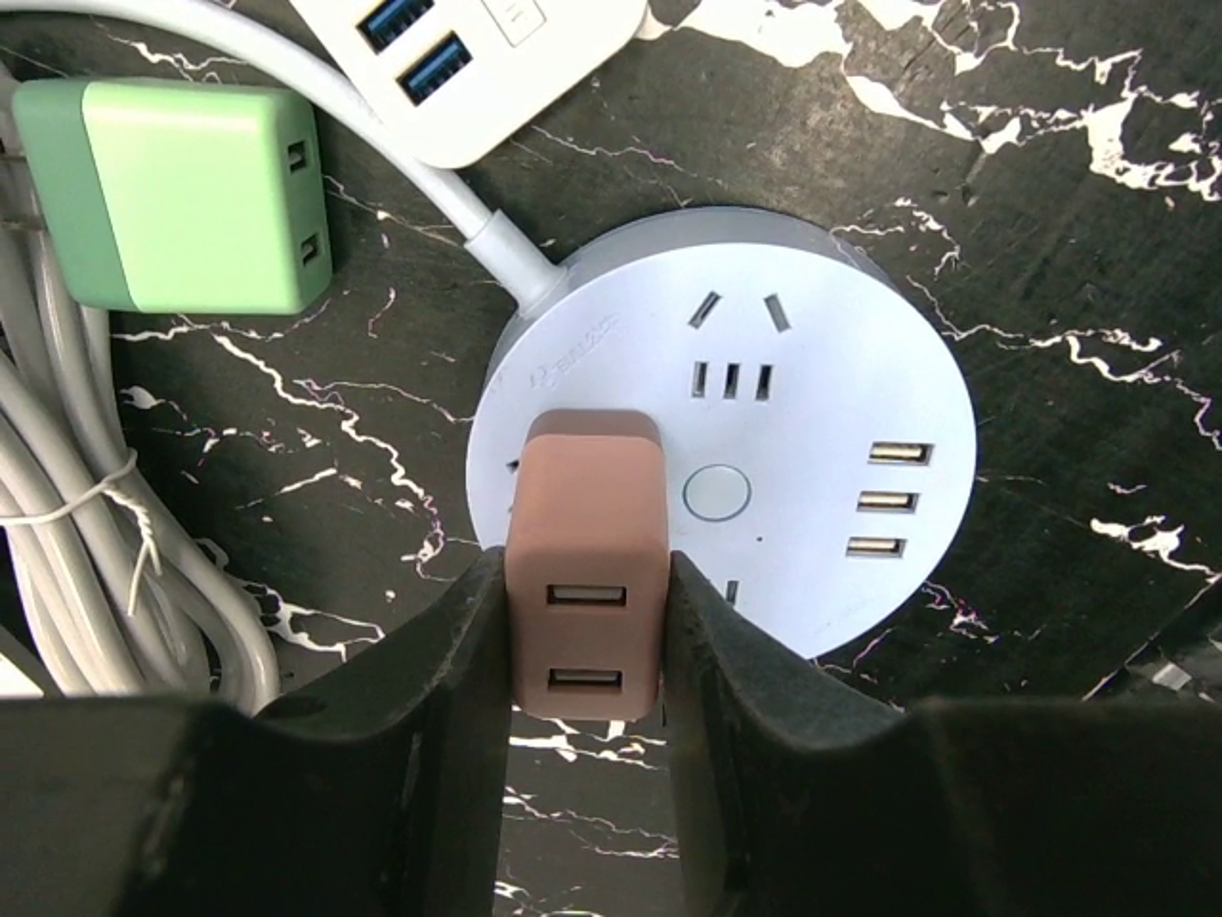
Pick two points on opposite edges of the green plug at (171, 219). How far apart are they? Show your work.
True size ≈ 4.1 cm
Opposite edges: (169, 313), (175, 83)
Size in the image = √((175 − 169)² + (313 − 83)²) = 230 px
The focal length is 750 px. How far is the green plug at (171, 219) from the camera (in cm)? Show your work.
Distance = focal length × true size / size in the image = 750 × 4.1 / 230 = 13.4 cm
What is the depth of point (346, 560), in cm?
20.8
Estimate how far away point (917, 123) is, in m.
0.148
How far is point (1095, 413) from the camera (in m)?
0.180
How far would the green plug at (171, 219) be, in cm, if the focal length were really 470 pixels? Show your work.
Distance = focal length × true size / size in the image = 470 × 4.1 / 230 = 8.4 cm
